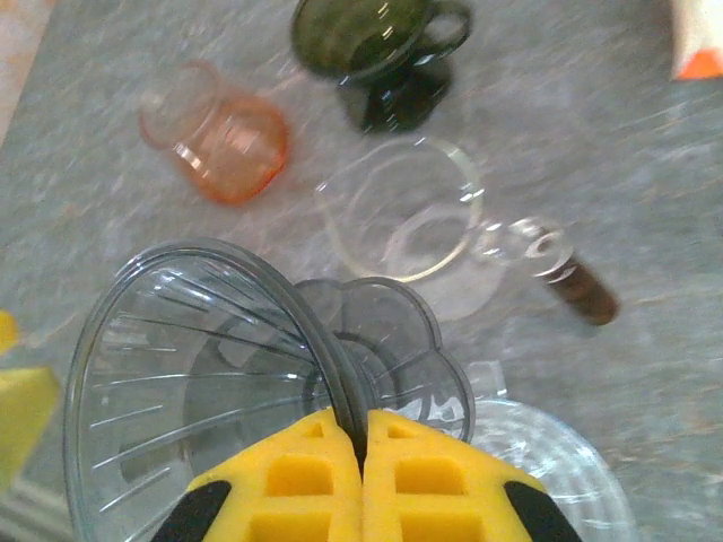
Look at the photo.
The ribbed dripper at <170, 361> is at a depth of 15.2 centimeters.
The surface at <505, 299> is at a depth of 29.4 centimeters.
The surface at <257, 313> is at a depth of 14.4 centimeters.
